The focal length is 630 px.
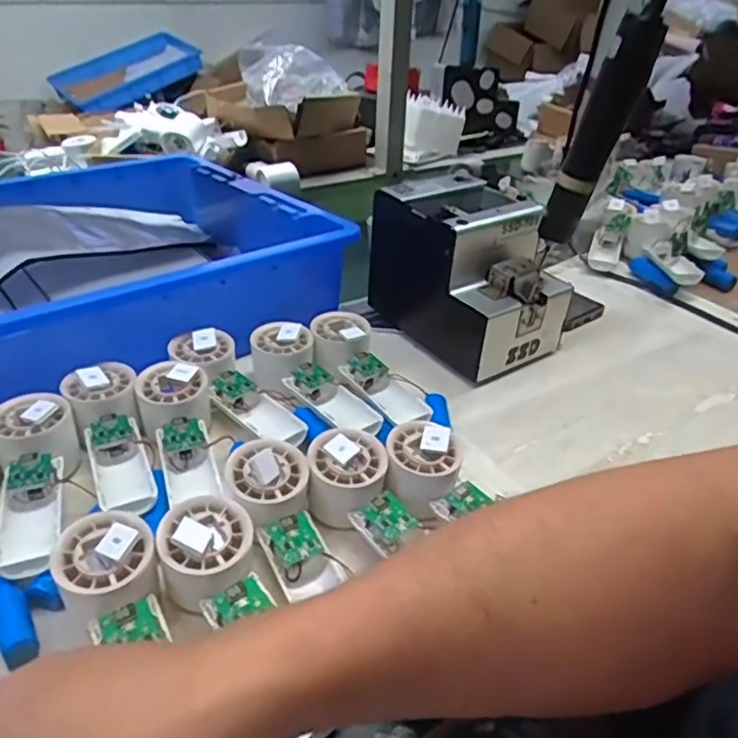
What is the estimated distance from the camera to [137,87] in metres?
2.51

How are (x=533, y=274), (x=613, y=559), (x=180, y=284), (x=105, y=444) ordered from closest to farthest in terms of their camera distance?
(x=613, y=559)
(x=105, y=444)
(x=180, y=284)
(x=533, y=274)

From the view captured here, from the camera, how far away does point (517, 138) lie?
1454mm

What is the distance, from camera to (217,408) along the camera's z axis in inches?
21.76

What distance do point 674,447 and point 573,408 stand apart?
0.299 feet

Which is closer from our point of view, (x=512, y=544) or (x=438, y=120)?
(x=512, y=544)

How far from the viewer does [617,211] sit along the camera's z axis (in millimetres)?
876

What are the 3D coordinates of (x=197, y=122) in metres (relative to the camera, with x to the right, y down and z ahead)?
(-0.281, -0.403, 1.022)

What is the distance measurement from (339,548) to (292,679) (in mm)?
213

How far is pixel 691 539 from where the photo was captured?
9.76 inches

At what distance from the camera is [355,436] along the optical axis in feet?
1.52

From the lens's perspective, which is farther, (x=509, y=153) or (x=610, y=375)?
(x=509, y=153)

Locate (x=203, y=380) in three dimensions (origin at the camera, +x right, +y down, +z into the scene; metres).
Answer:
(-0.139, 0.010, 0.525)

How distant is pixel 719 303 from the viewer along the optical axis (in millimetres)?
750

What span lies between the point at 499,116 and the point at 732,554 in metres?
1.34

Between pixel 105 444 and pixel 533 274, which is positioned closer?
pixel 105 444

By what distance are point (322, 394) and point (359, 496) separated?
148 millimetres

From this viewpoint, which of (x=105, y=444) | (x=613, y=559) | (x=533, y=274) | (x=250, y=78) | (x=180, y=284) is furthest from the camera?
(x=250, y=78)

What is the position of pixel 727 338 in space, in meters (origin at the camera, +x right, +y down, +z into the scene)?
(0.402, -0.035, 0.701)

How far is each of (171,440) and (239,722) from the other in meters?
0.28

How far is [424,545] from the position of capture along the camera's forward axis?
27.6 cm

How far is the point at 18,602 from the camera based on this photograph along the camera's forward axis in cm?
37.9

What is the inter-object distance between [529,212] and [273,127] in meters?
0.64
